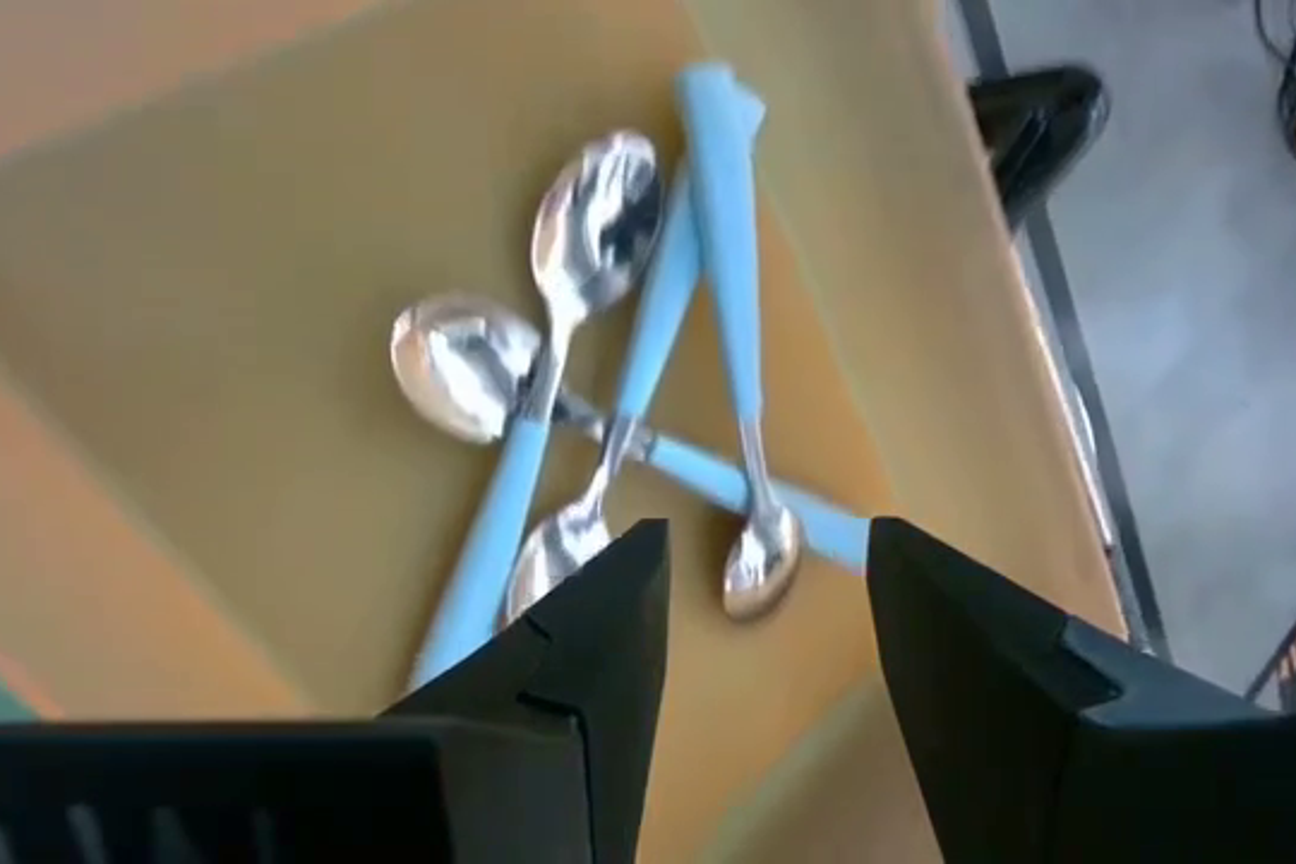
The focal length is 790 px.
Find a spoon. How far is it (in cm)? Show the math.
Position in the image: (598, 214)
Edges: (413, 672), (633, 132)
Size in pixels = sqrt((633 - 413)**2 + (672 - 132)**2) = 583 px
Real size ~ 13.6 cm
Distance = focal length * real size / size in pixels = 790 * 13.6 / 583 = 18.4 cm
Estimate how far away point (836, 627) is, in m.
0.26
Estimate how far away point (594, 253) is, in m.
0.18
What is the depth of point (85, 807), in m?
0.03
